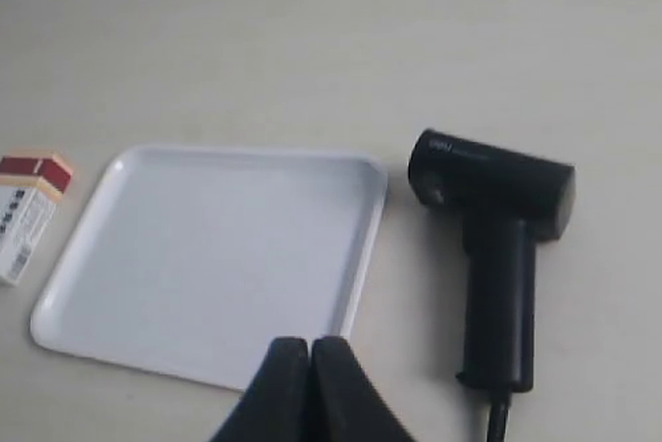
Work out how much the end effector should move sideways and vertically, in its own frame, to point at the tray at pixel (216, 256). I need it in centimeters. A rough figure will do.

Left by 7 centimeters, down by 14 centimeters

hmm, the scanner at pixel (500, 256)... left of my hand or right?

Right

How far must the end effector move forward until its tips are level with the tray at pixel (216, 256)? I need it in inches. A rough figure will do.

14 inches

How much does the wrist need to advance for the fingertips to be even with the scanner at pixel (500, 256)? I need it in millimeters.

245 millimeters

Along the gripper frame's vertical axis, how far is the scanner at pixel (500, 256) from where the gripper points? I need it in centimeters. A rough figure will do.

Down by 9 centimeters

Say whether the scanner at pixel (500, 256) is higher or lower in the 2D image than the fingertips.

Higher

